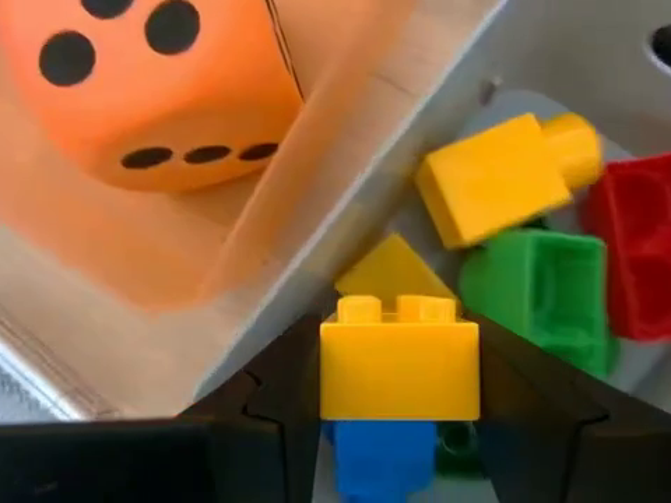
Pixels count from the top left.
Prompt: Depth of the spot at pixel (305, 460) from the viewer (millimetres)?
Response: 72 millimetres

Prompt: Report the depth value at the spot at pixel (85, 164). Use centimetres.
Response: 14.5 centimetres

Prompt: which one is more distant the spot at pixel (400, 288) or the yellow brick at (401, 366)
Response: the spot at pixel (400, 288)

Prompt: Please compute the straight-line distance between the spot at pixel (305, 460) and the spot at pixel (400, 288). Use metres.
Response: 0.092 metres

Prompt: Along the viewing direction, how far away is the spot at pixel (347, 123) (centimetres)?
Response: 20.5 centimetres

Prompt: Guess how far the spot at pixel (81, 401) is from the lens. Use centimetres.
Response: 20.0 centimetres

